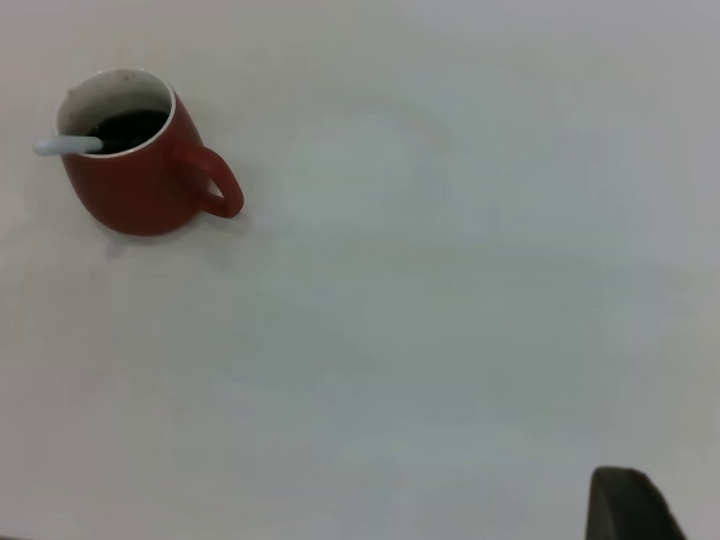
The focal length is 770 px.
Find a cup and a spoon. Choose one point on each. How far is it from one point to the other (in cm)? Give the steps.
Cup: at (142, 190), depth ≈ 52.2 cm
Spoon: at (65, 146), depth ≈ 49.1 cm
Gap in the image plane ≈ 4.5 cm
Depth gap = 52.2 − 49.1 = 3.1 cm
Straight-line distance = √(gap in the image plane² + depth gap²) = √(4.5² + 3.1²) = 5.5 cm
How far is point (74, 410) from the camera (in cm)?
50.6
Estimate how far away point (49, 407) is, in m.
0.506
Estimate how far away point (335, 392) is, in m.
0.514
